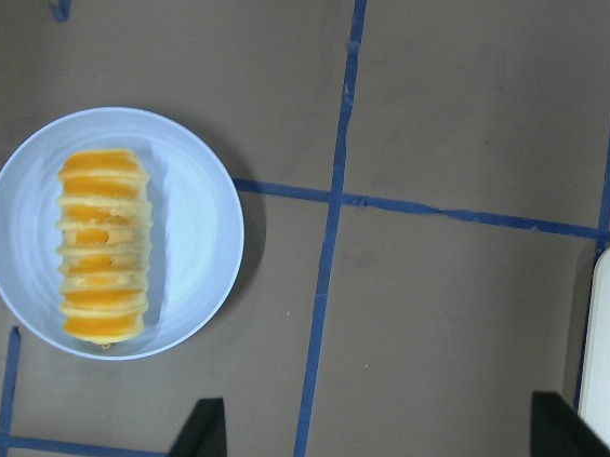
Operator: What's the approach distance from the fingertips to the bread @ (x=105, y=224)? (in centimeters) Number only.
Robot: 22.0
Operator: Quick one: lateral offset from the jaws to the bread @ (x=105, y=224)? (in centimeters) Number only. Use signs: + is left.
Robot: 18.6
